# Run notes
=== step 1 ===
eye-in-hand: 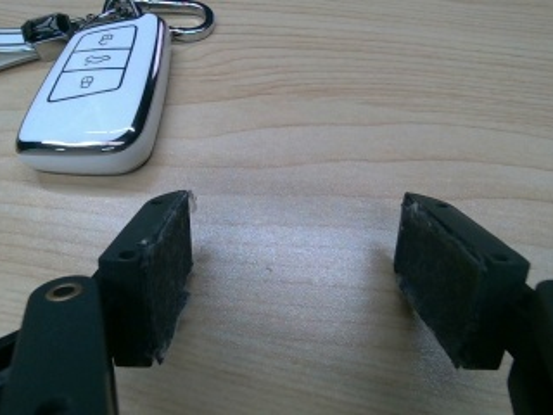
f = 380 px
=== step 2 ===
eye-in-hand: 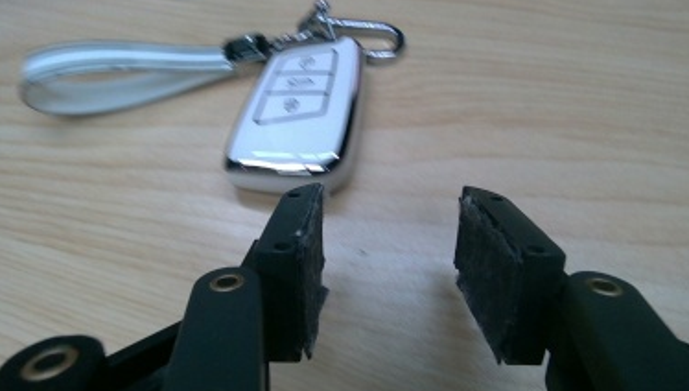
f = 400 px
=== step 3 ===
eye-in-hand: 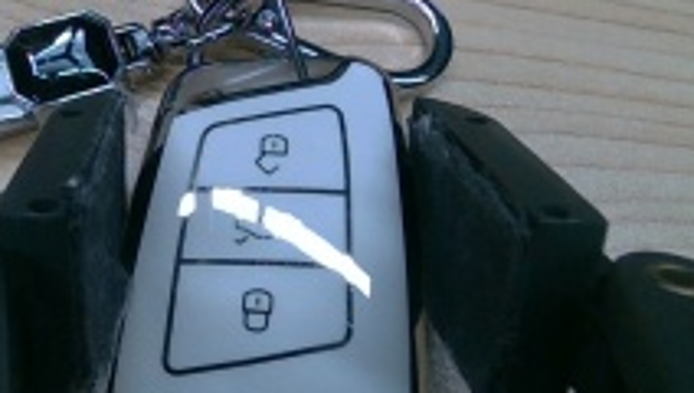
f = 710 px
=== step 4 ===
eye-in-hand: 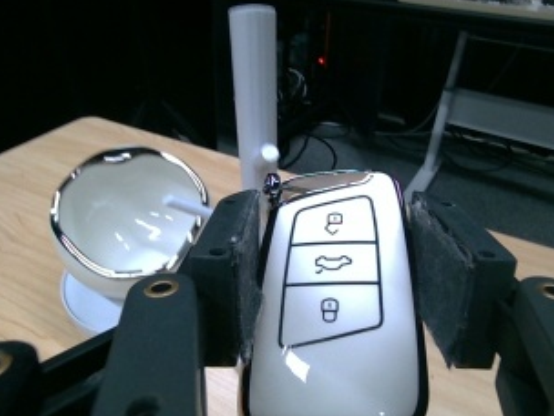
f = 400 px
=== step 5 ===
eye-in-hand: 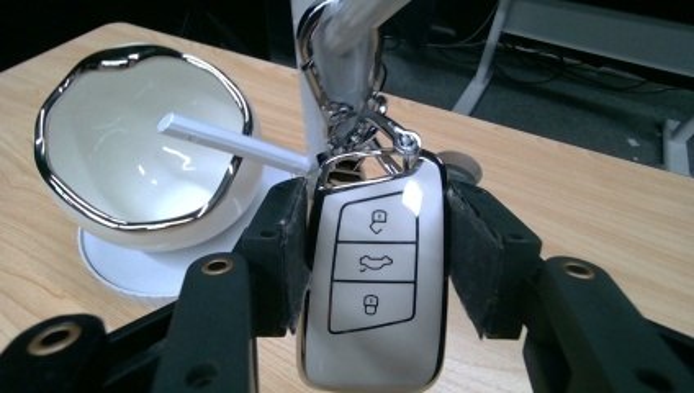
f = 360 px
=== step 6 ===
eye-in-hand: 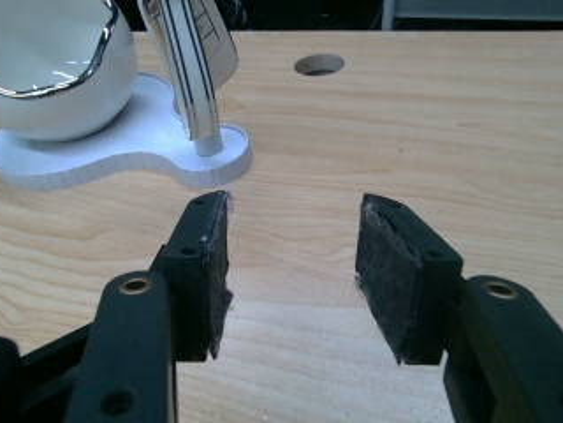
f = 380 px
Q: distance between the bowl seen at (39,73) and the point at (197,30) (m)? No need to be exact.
0.22 metres
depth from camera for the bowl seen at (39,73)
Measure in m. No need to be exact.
0.32 metres
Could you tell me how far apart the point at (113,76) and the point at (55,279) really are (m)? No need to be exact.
0.15 metres
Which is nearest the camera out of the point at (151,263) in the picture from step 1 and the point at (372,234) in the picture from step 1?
the point at (151,263) in the picture from step 1
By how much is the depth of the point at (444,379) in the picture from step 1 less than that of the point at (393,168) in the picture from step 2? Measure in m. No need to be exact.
0.04 metres
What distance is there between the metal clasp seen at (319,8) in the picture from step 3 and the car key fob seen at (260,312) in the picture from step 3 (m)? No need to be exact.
0.07 metres
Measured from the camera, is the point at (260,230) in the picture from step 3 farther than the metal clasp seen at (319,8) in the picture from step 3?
no
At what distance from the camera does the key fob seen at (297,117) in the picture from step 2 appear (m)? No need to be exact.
0.13 metres
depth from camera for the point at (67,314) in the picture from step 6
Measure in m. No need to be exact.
0.20 metres
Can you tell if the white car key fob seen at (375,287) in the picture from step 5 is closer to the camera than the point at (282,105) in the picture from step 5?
yes
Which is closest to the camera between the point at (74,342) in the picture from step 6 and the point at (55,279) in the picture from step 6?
the point at (74,342) in the picture from step 6
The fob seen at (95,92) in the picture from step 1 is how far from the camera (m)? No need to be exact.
0.12 metres
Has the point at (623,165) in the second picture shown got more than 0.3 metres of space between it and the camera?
no
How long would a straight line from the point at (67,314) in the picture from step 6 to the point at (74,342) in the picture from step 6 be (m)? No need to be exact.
0.16 metres
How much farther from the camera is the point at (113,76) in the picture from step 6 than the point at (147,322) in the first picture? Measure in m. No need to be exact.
0.21 metres
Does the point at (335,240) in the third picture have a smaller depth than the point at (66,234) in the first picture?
yes
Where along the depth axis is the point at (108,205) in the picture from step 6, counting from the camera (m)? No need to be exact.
0.26 metres
